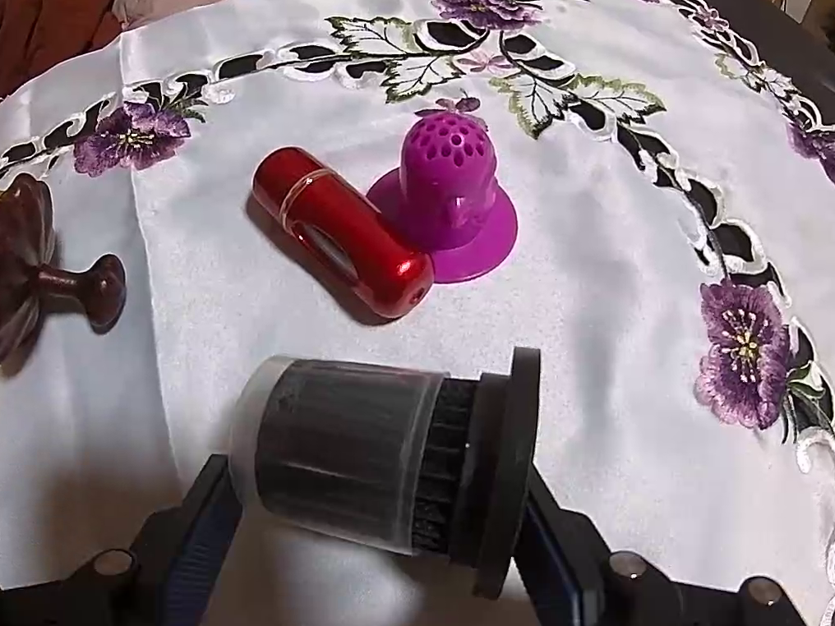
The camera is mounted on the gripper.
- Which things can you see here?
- A black item with a clear cover in a gripper, a shiny red cylinder, a purple perforated object, a dark brown object with a knob, and a white embroidered cloth.
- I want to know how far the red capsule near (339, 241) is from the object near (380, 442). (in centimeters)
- 7.6 cm.
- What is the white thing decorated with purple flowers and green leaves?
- An embroidered cloth
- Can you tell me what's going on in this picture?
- A gripper holds a black item with a clear cover above a white cloth embroidered with purple flowers, where a few other small objects are lying.
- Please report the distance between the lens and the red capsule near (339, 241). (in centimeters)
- 15.5 cm.
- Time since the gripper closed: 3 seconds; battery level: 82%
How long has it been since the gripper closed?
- 3 seconds
